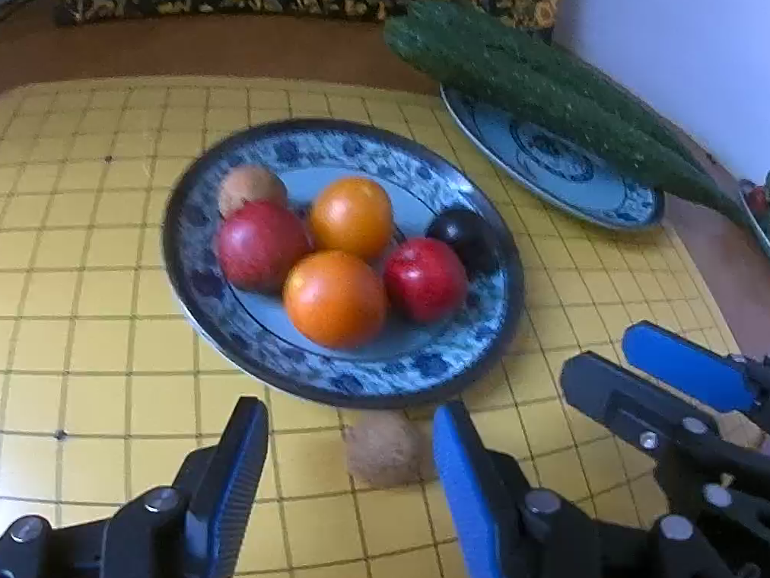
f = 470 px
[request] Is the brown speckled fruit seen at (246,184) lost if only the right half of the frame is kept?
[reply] yes
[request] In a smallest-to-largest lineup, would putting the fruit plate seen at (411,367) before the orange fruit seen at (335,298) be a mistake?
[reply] yes
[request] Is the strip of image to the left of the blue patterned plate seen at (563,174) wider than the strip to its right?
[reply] yes
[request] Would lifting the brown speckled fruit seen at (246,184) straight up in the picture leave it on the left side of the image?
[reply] yes
